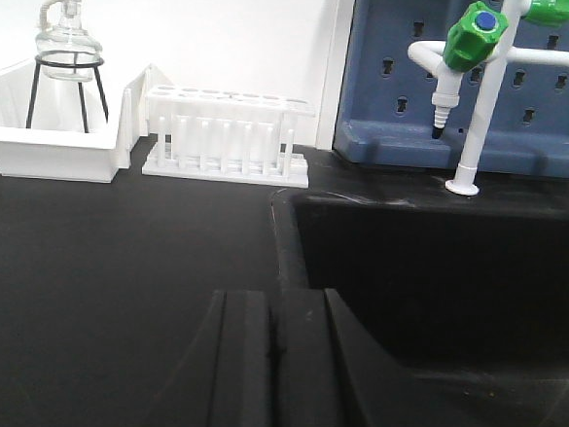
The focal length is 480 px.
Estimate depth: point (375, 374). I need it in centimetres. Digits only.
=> 8.5
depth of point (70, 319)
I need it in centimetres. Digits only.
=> 36.9
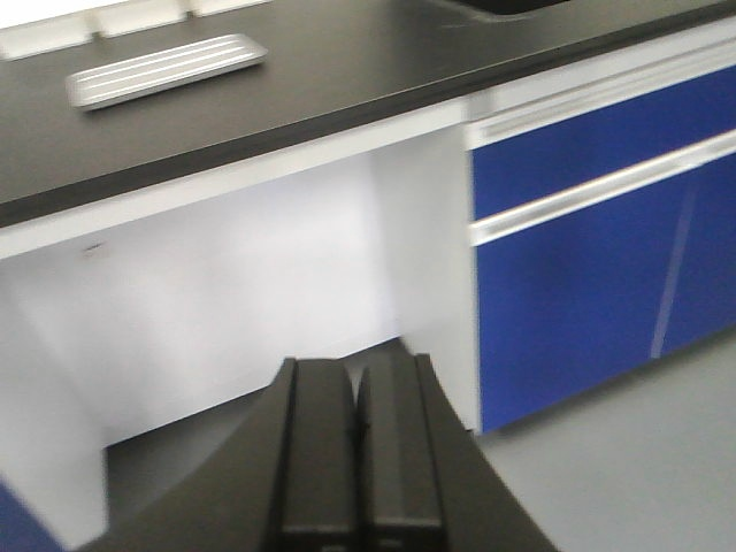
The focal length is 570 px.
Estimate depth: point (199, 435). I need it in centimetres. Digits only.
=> 122.4
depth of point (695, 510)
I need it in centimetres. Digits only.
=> 91.9
